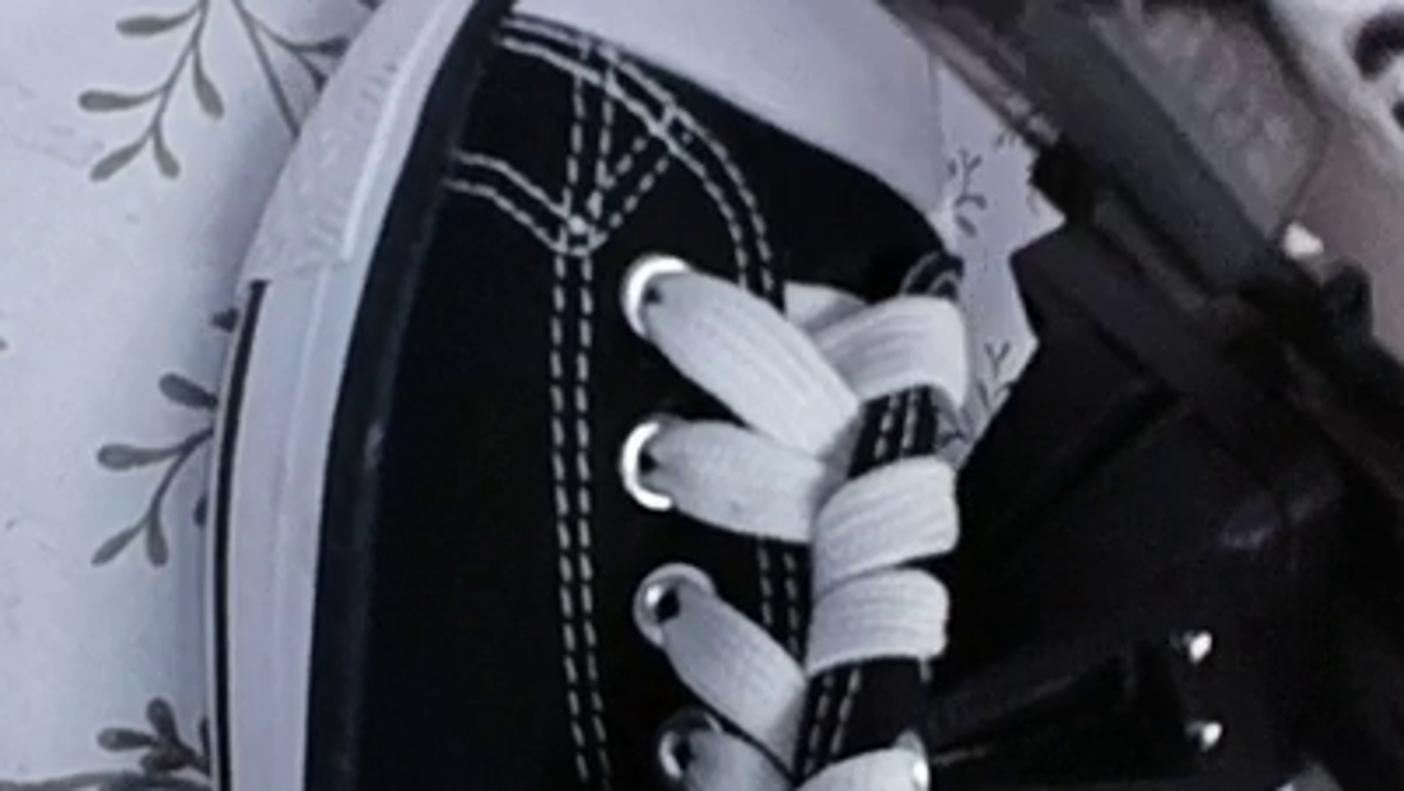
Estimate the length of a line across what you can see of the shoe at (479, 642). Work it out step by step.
Real size: about 7.2 cm
Edges: (219, 576), (924, 757)
Apparent size = sqrt((924 - 219)^2 + (757 - 576)^2) = 728 px
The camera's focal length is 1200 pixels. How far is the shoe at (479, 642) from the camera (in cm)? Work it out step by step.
Depth = focal length * real size / apparent size = 1200 * 7.2 / 728 = 11.9 cm
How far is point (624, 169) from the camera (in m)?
0.125
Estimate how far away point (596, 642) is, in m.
0.127
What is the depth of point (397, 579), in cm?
11.4
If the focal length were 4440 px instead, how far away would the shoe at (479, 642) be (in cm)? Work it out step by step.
Depth = focal length * real size / apparent size = 4440 * 7.2 / 728 = 43.9 cm
